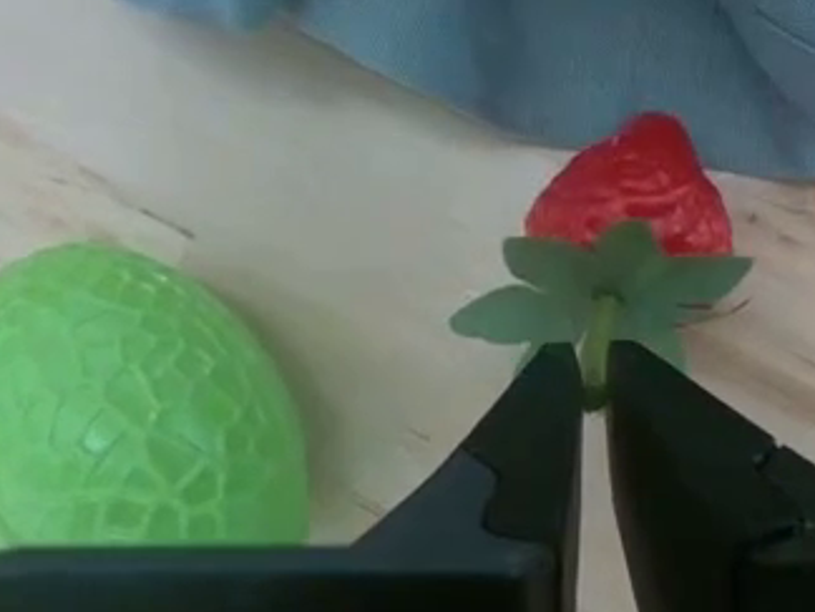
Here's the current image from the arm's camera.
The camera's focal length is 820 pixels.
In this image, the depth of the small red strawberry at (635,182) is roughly one hundred twenty millimetres.
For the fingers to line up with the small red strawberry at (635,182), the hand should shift seven millimetres to the right.
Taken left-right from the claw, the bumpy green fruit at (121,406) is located sixty-five millimetres to the left.
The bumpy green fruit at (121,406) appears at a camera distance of one hundred thirteen millimetres.
